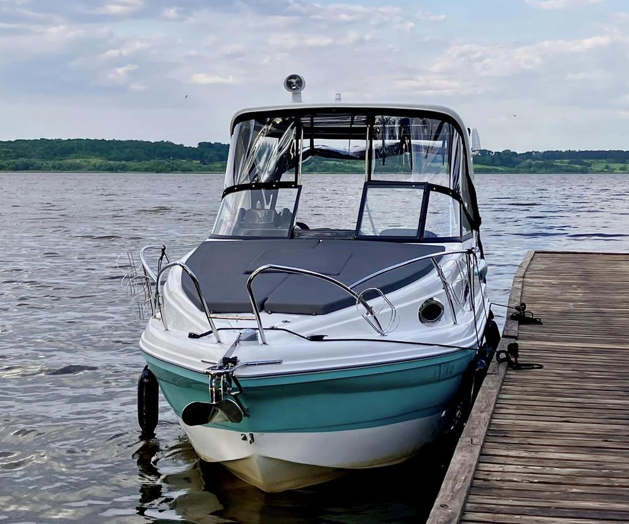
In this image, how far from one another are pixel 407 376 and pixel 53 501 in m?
3.28

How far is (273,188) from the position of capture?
8617mm

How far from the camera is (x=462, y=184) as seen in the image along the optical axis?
864cm

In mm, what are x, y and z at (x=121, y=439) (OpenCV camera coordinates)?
(-2008, 1844, 8602)

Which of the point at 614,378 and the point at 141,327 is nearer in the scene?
the point at 614,378

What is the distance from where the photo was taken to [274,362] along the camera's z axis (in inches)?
222

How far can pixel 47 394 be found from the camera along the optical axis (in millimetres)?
10039

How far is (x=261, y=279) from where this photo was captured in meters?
6.76

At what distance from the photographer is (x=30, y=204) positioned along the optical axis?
189 ft

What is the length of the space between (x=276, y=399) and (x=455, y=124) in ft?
12.8

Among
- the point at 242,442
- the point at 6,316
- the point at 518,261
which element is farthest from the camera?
the point at 518,261

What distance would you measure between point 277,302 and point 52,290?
12.2 m

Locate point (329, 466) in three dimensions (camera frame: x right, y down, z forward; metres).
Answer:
(0.11, 1.55, 6.27)

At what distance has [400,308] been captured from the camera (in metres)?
6.49

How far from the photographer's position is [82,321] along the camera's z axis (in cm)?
1412

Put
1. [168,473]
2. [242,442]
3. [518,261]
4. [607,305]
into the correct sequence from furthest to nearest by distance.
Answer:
[518,261] → [607,305] → [168,473] → [242,442]

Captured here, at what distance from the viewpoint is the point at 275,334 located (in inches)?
231

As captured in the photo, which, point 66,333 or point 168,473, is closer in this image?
point 168,473

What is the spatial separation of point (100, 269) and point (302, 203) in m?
13.6

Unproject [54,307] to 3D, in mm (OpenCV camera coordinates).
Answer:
(-4820, 849, 15328)

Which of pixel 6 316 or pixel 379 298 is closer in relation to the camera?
pixel 379 298

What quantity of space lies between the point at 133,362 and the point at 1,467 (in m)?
3.65

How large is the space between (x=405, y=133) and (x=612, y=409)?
11.0 feet
